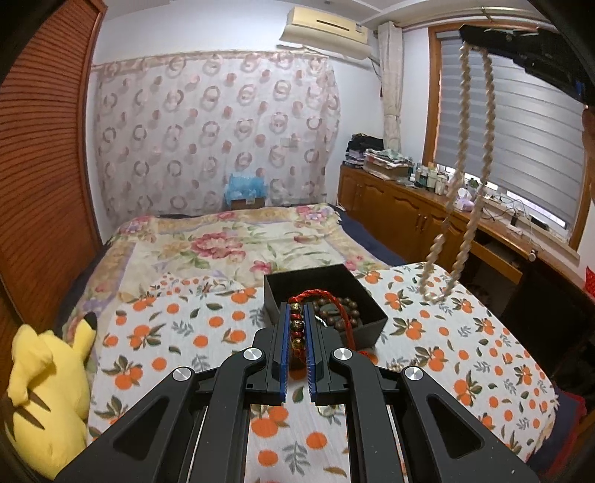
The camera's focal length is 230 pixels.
Give a pixel on an orange-print cloth, and its distance along the optical axis in centimetres. (Use "unknown" if it's out of view.)
(186, 334), 28 cm
For the log: distance between the black jewelry box located at (362, 327) and the point at (132, 299) (centimetres)? Roughly is fine. (Use "unknown" if it's out of view.)
76 cm.
